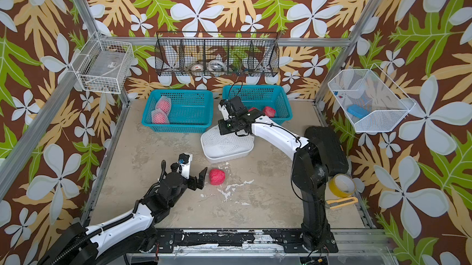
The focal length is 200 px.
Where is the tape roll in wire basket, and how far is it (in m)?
(195, 67), 0.980 m
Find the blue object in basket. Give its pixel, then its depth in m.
(357, 111), 0.802 m
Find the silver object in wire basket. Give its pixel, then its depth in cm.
(217, 66), 98.7 cm
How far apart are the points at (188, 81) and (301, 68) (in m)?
0.64
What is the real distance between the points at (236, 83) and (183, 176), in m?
0.67
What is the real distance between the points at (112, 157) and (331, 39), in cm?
120.4
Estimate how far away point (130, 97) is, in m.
1.26
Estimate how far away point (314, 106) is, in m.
1.24
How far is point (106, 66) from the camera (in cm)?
87.3
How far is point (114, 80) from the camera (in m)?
0.78
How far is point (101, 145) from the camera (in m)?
1.01
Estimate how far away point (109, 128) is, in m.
1.10
